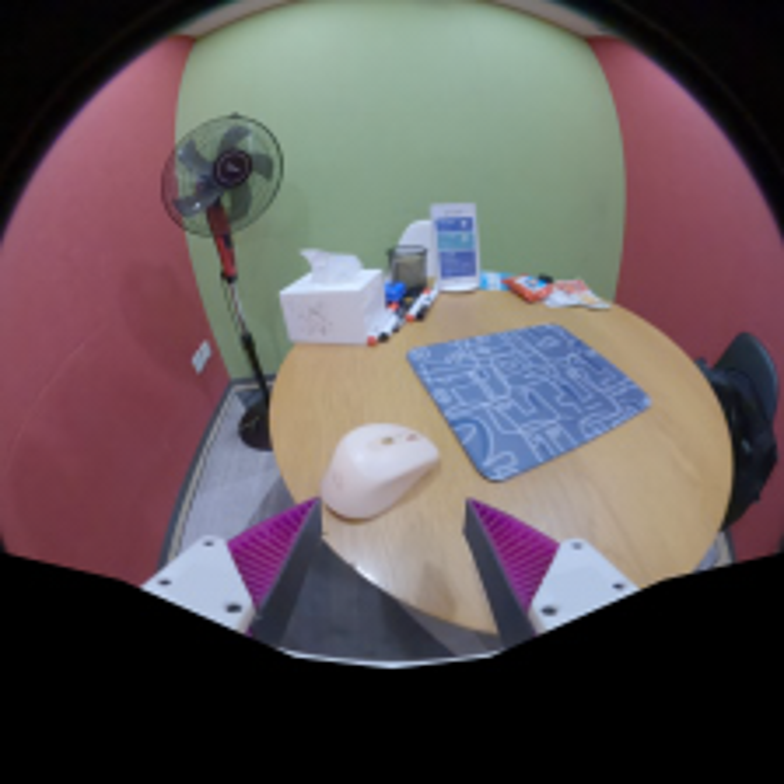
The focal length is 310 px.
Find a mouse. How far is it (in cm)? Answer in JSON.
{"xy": [379, 470], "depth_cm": 24.1}
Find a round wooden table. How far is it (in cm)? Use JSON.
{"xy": [596, 446], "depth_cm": 27.6}
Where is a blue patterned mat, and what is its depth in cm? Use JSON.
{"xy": [526, 386], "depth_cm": 36.3}
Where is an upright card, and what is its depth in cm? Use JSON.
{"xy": [456, 239], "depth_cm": 58.5}
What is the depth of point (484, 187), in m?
1.146
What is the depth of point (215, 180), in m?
0.615
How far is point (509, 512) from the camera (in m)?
0.234
